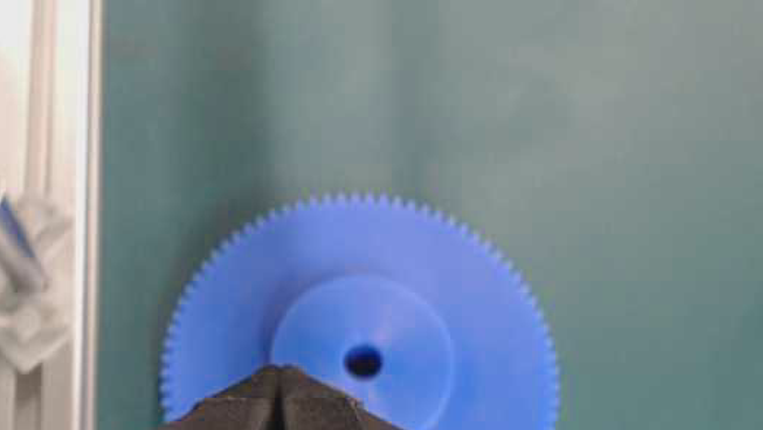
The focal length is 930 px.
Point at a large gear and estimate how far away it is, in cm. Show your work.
Location: (374, 293)
Endpoints: (184, 291), (556, 363)
Size in pixels = √((556 − 184)² + (363 − 291)²) = 379 px
Physical size ≈ 11.7 cm
Distance from the camera = focal length × physical size / size in pixels = 930 × 11.7 / 379 = 28.7 cm
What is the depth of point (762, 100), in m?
0.34
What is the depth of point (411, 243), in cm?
29.9
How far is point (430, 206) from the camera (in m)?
0.32
